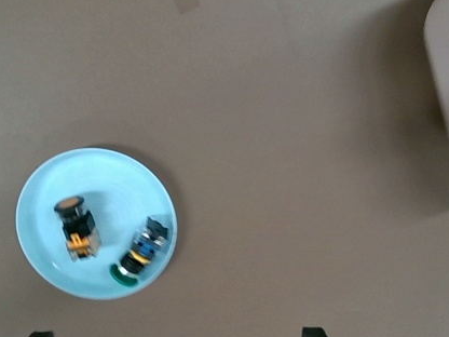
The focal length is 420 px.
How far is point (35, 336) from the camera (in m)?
0.144
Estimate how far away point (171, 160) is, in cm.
48.7
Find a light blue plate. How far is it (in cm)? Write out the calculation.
Position in the image: (123, 192)
Opposite edges: (16, 223), (176, 223)
Span in pixels = 176 - 16 = 160 px
Real span ≈ 18.7 cm
Depth = focal length * real span / span in pixels = 420 * 18.7 / 160 = 49.1 cm
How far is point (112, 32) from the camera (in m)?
0.449
